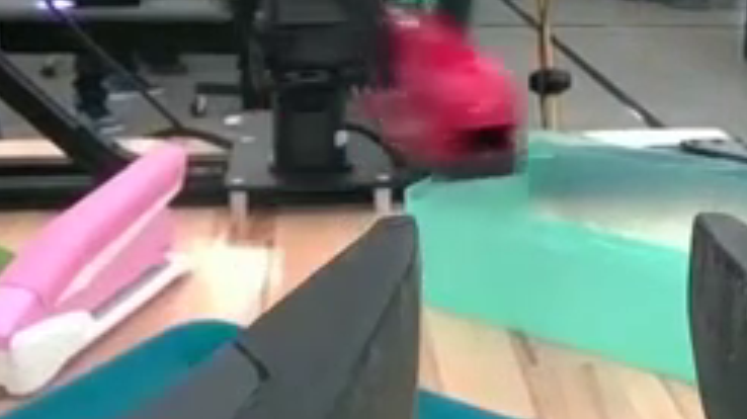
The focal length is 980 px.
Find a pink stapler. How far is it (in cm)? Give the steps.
Position in the image: (92, 268)
Edge pixels: (46, 229), (120, 321)
Size in the image = sqrt((120 - 46)^2 + (321 - 229)^2) = 118 px
True size: about 6.6 cm
Depth = focal length * true size / size in the image = 980 * 6.6 / 118 = 54.8 cm
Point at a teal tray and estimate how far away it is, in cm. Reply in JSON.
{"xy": [557, 238], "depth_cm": 53.1}
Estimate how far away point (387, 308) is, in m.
0.08
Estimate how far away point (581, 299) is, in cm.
53.0
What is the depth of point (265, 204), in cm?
74.3
